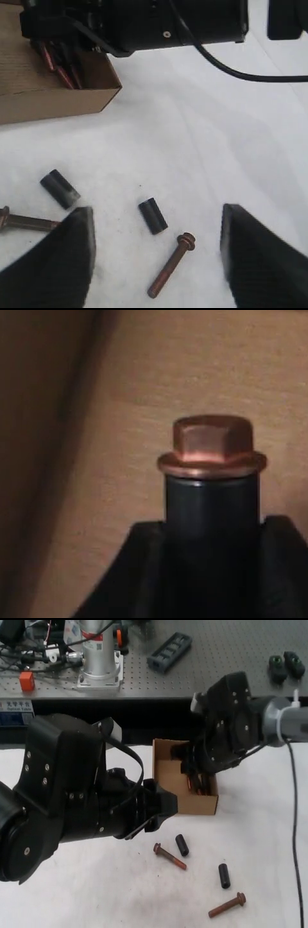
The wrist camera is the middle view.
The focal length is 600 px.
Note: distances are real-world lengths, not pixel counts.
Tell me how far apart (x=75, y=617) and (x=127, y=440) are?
10.3cm

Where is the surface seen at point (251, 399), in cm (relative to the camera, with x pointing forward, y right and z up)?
(18.1, 3.0, 2.0)

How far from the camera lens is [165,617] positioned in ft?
0.38

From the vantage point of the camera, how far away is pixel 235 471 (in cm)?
10.5

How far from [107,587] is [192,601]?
0.71 inches

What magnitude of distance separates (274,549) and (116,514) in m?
0.09

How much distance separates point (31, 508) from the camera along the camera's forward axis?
0.668 ft

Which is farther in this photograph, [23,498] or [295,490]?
[23,498]

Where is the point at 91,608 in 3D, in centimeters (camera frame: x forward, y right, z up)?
(9.6, -0.9, -2.2)

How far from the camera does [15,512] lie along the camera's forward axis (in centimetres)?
20.0

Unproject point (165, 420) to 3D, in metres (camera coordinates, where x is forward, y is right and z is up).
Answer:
(0.189, 0.004, 0.014)

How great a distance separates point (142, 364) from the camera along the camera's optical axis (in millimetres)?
196

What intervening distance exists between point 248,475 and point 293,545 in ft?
0.05

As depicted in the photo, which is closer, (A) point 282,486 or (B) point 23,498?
(A) point 282,486

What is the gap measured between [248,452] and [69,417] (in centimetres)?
10.5

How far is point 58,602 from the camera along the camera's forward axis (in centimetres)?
19.4

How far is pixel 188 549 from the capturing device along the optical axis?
10.9 centimetres

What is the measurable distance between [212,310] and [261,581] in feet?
0.34

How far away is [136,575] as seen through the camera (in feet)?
0.34

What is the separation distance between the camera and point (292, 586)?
96mm
